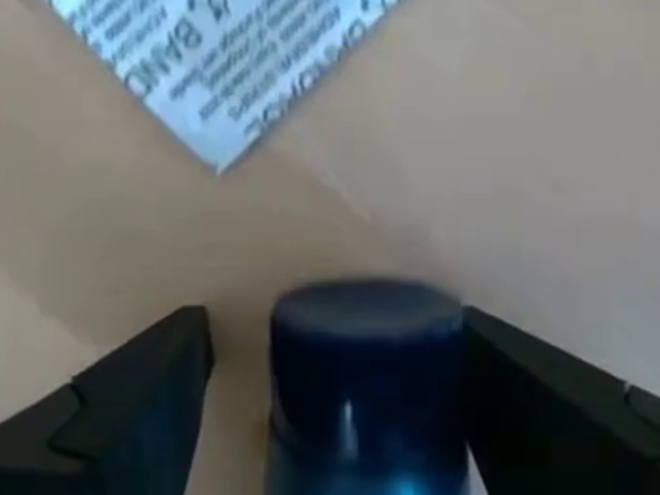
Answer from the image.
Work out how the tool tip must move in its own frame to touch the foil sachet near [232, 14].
1.8 centimetres to the left, then 5.3 centimetres up, then 1.7 centimetres forward.
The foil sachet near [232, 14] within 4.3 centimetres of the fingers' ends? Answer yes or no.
No.
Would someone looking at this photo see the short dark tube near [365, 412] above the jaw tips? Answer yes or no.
No.
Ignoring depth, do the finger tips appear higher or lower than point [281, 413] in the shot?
Higher.
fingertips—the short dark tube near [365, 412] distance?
Approx. 2.4 centimetres.
